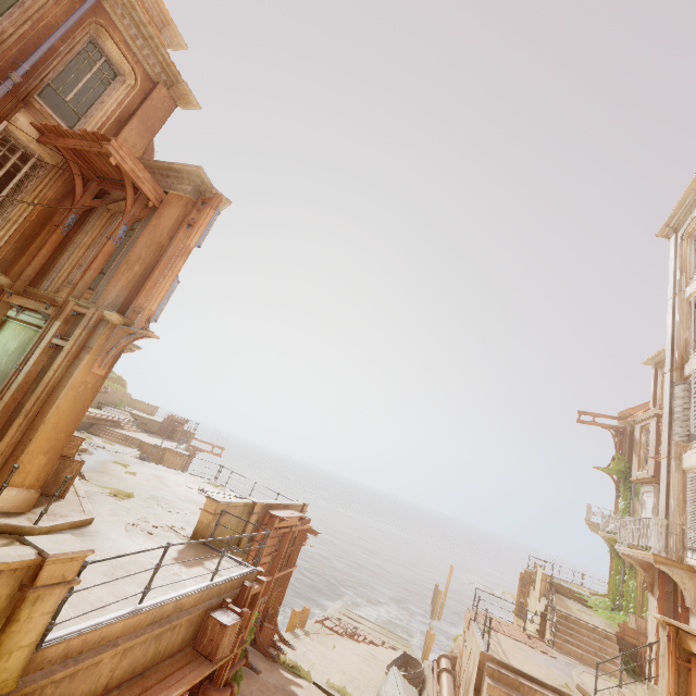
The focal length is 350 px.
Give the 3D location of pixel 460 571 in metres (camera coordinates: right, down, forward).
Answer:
(24.99, 49.61, 77.25)

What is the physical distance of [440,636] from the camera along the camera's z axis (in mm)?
33375

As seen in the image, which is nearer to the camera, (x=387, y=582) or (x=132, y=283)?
(x=132, y=283)

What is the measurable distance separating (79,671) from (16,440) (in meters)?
4.79

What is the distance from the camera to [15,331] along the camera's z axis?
28.6 ft

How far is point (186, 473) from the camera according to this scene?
2081 cm

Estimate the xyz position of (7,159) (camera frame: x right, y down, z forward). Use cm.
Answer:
(-1110, -614, 1133)

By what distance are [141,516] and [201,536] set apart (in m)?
1.98

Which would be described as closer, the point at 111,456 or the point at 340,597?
the point at 111,456

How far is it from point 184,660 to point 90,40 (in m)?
15.6

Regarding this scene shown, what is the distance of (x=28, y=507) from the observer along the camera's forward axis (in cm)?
741

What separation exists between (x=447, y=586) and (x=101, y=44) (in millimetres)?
45185

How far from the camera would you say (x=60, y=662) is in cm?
454

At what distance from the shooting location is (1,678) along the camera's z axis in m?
3.81

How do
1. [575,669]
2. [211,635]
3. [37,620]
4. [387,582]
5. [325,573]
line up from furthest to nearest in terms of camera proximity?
[387,582], [325,573], [575,669], [211,635], [37,620]

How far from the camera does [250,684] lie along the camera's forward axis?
10.6m

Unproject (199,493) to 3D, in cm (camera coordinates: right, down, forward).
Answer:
(-702, 686, 1645)

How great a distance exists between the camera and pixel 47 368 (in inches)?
313

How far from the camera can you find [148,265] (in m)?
9.03

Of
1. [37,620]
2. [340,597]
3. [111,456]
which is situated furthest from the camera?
[340,597]

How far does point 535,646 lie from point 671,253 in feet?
63.6

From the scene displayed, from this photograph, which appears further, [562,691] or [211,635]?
[562,691]

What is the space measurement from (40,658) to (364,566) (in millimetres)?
53679
